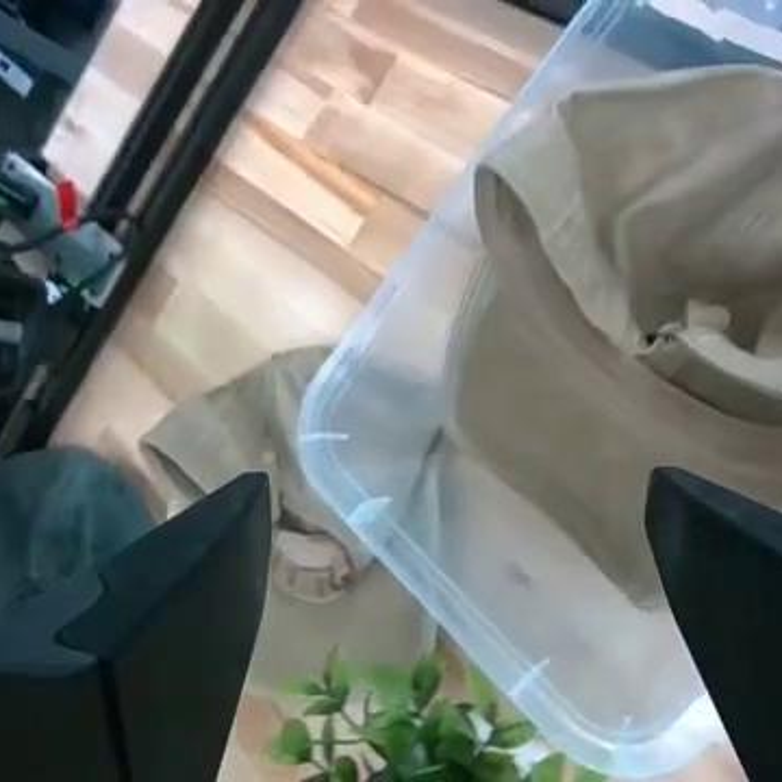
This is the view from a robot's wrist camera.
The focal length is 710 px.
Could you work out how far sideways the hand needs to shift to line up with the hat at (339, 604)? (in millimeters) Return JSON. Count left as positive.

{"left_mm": 54}

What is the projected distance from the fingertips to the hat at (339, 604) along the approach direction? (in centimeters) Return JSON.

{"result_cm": 26.3}

